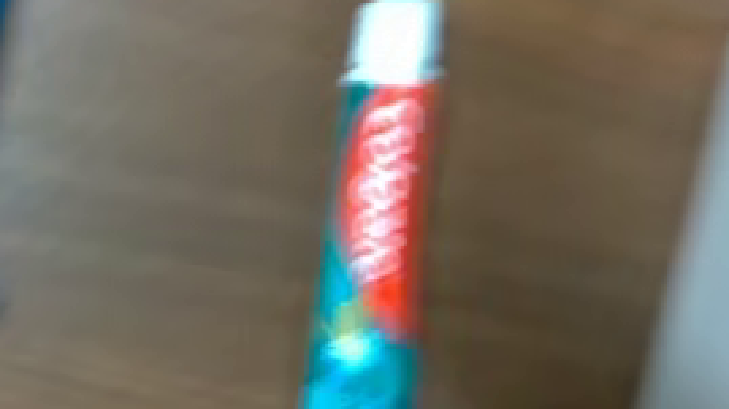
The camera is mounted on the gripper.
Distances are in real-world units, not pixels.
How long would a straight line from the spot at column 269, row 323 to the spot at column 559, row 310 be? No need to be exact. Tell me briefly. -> Looks like 0.09 metres.
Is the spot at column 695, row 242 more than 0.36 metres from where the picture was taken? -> no
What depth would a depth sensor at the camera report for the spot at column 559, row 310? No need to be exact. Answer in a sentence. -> The camera is 0.27 metres from the spot at column 559, row 310.
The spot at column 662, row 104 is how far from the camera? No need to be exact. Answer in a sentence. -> It's roughly 0.27 metres from the lens.
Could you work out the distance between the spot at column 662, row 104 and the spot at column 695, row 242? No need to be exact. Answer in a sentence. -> The distance is about 0.04 metres.
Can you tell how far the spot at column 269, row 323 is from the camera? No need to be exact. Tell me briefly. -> 0.25 metres, roughly.
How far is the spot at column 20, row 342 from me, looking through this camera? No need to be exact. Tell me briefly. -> Depth: 0.24 metres.
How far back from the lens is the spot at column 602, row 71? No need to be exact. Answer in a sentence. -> It's 0.27 metres away.
